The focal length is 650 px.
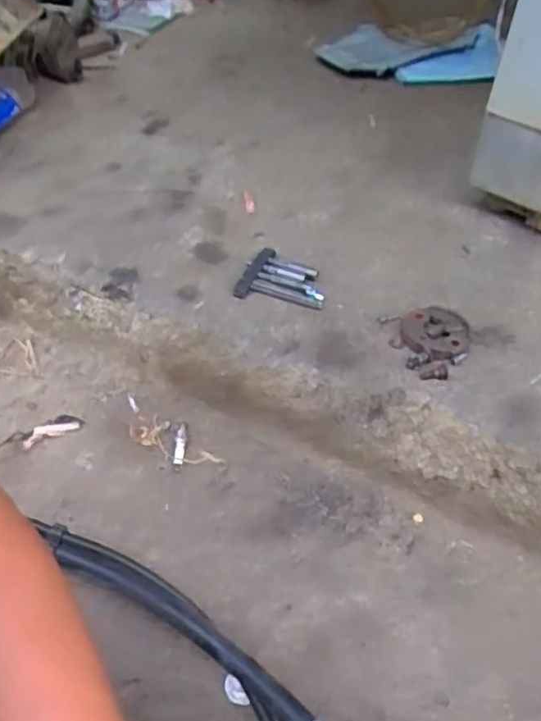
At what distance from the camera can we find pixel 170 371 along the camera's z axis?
0.754 metres

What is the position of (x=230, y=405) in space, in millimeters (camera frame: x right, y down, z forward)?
(-45, 51, 737)

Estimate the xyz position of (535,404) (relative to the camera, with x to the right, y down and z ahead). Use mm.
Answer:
(258, 43, 632)

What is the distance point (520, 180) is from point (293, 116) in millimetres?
420

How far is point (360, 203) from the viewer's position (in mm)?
871

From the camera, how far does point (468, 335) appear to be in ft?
2.248

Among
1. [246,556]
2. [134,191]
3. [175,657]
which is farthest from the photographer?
[134,191]

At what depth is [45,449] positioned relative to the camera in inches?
29.21

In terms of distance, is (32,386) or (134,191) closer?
(32,386)

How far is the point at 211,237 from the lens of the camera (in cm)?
81.2

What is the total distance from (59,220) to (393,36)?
77.4 cm

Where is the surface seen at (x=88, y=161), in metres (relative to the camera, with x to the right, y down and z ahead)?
(-0.261, -0.284, 0.934)

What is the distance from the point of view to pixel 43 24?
1116 millimetres

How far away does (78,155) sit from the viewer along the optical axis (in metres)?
0.930

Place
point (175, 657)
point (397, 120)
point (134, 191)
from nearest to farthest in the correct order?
point (175, 657) → point (134, 191) → point (397, 120)

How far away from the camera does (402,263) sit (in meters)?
0.778

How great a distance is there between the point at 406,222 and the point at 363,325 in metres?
0.202

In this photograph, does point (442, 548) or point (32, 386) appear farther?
point (32, 386)

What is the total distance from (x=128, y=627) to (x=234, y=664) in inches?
5.42

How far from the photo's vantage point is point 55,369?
80.7 cm

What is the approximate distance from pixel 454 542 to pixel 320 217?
0.445m

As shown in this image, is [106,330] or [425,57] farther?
[425,57]

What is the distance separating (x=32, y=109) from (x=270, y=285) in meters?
0.538
